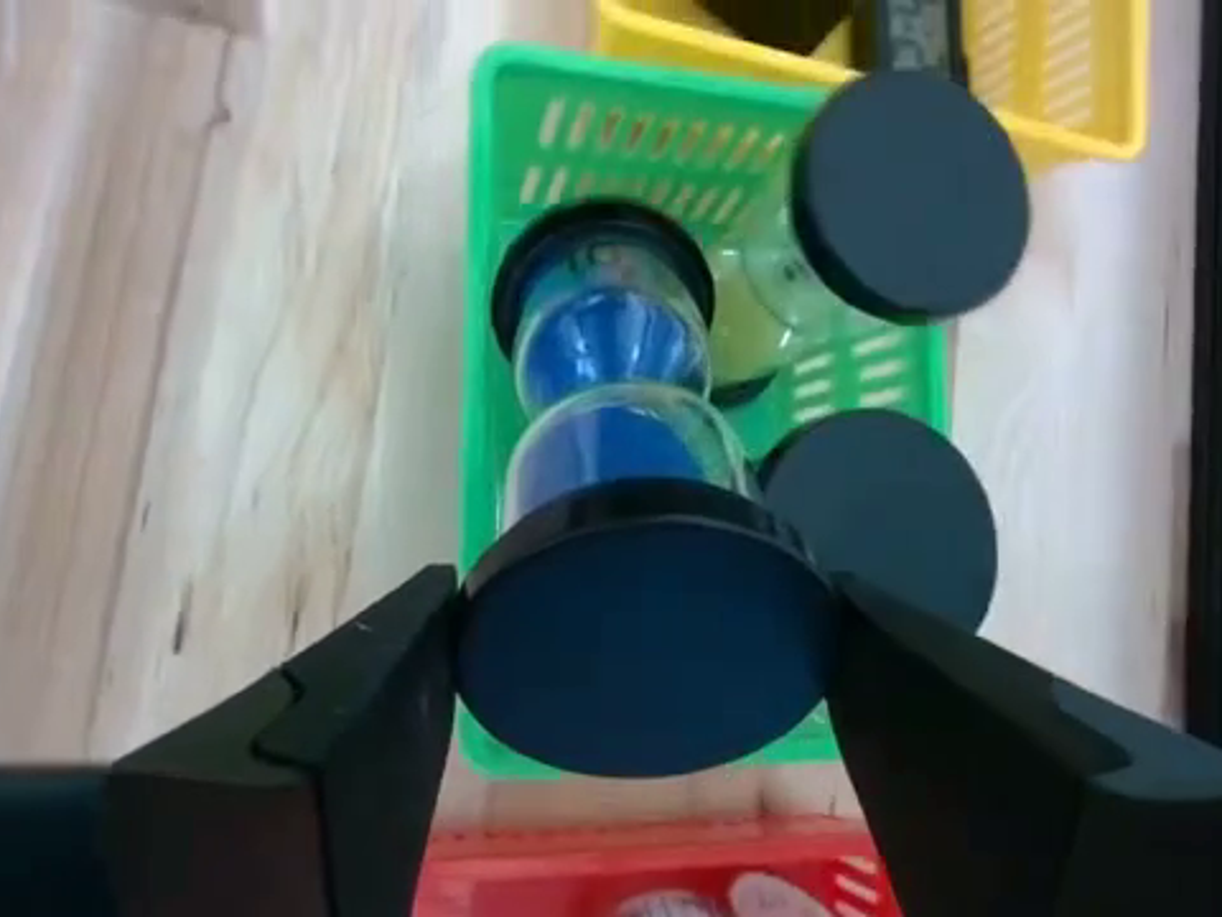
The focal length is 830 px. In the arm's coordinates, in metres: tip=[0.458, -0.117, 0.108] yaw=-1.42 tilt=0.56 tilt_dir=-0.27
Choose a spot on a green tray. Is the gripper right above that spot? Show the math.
Green tray: pixel (520, 115)
Going straight down, the gripper lands at: (639, 603)
Offset right in the picture ≈ -0.003 m
Offset up in the picture ≈ 0.110 m
Picture right, in the arm's axes = (cos(yaw), sin(yaw)) = (cos(-1.42), sin(-1.42)) = (0.150, -0.989)
Picture up, in the arm's axes = (-sin(yaw), cos(yaw)) = (0.989, 0.150)
Move = offset right * picture right + offset up * picture up = -0.003 * (0.150, -0.989) + 0.110 * (0.989, 0.150) = (0.108, 0.019) m
Target = tip + move = (0.458, -0.117) + (0.108, 0.019) = (0.566, -0.098) m
Length of the move = sqrt(0.108^2 + 0.019^2) = 0.110 m
Lined up (within 0.02 m)? 0.110 >= 0.02, so no
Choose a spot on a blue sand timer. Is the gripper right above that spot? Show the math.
Blue sand timer: pixel (607, 383)
Going straight down, the gripper lands at: (639, 603)
Offset right in the picture ≈ 0.001 m
Offset up in the picture ≈ 0.034 m
Picture right, in the arm's axes = (cos(yaw), sin(yaw)) = (cos(-1.42), sin(-1.42)) = (0.150, -0.989)
Picture up, in the arm's axes = (-sin(yaw), cos(yaw)) = (0.989, 0.150)
Move = offset right * picture right + offset up * picture up = 0.001 * (0.150, -0.989) + 0.034 * (0.989, 0.150) = (0.034, 0.004) m
Target = tip + move = (0.458, -0.117) + (0.034, 0.004) = (0.492, -0.113) m
Length of the move = sqrt(0.034^2 + 0.004^2) = 0.034 m
Lined up (within 0.02 m)? 0.034 >= 0.02, so no
